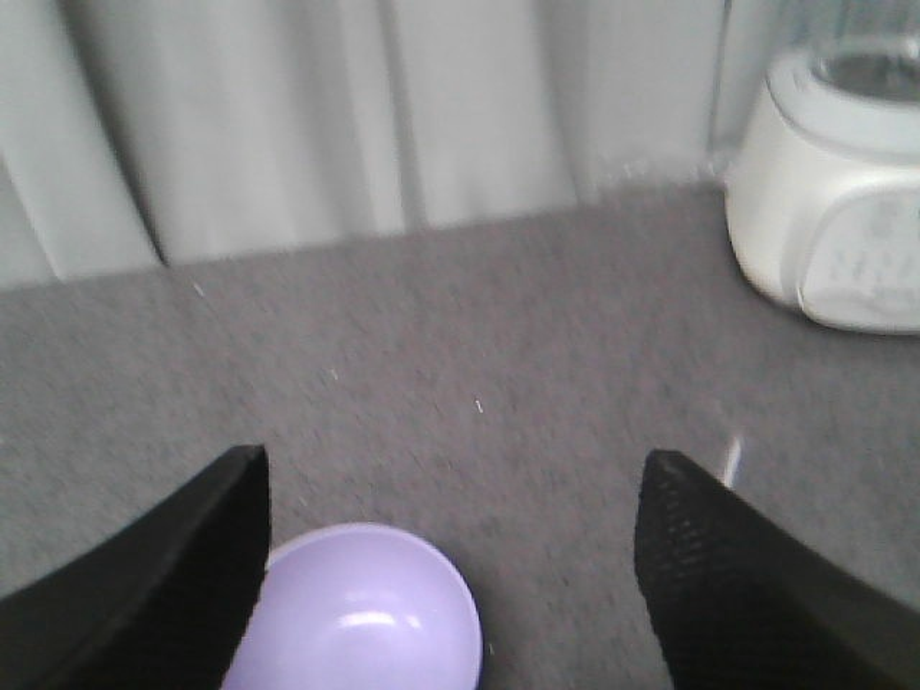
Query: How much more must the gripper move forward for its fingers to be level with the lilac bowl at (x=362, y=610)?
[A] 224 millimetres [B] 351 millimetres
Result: A
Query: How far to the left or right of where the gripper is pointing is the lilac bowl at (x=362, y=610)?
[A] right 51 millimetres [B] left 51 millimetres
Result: B
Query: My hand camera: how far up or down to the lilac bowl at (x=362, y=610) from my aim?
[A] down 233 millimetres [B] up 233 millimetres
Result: A
